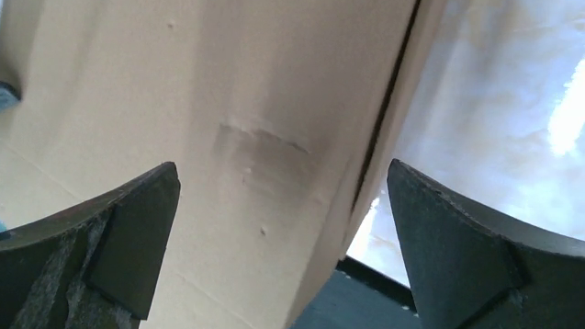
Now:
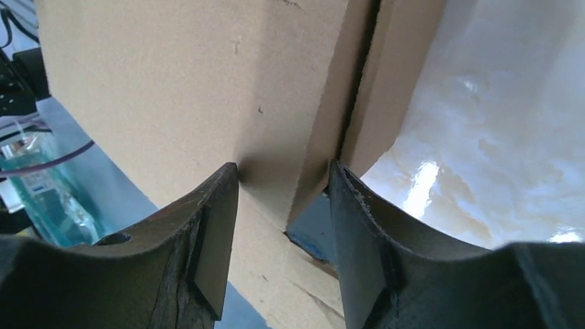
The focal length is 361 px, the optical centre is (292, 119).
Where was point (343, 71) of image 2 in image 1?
[349, 200]
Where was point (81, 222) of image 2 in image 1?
hidden
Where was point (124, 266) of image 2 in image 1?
on the gripper
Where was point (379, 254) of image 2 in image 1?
on the gripper
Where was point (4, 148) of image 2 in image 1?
out of view
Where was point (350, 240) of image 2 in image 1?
on the gripper
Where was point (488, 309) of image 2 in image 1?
on the gripper
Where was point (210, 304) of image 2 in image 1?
on the gripper
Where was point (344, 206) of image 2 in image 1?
on the gripper
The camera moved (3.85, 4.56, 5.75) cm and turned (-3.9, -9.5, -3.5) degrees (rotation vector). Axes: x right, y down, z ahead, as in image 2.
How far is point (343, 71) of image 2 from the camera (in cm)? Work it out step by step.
Same point in image 1: (349, 200)
Lens distortion: small
Corrected for the turn = (349, 200) rotated by (3.9, 9.5, 3.5) degrees = (407, 182)
Disparity in y = 182 - 71 = 111 px
Pixels from centre = 182 - 119 = 63 px
Depth = (focal length * move down - pixels from centre * move ahead) / disparity = (361 * 4.56 - 63 * 5.75) / 111 = (1646.16 - 362.25) / 111 = 1283.91 / 111 = 11.6 cm
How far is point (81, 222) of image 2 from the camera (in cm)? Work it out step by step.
Same point in image 1: hidden, so can't triangulate
Depth by eye ≈ 82.4 cm
